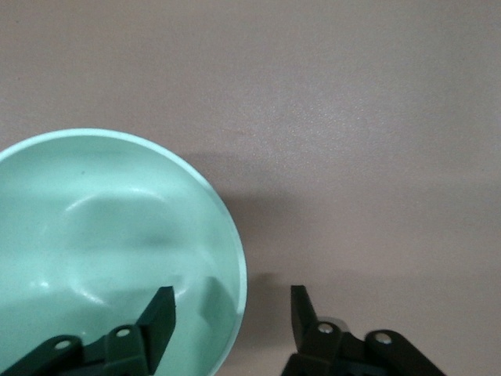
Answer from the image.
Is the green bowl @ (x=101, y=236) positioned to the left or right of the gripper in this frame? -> left
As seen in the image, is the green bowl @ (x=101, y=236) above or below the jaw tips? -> above
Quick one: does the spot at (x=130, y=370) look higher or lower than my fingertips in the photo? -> lower
